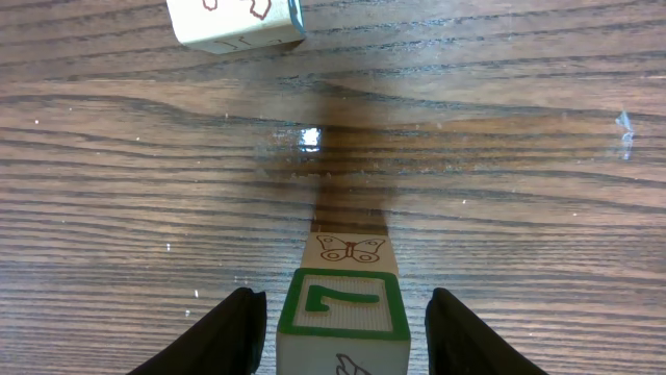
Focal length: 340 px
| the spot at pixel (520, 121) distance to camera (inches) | 4.6 |
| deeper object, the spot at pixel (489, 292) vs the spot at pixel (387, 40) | spot at pixel (489, 292) |
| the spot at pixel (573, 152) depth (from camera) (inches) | 4.6 |
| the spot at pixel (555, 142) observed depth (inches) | 4.6 |
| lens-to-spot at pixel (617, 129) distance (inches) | 4.5 |
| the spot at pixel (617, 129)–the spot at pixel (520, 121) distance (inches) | 1.3 |
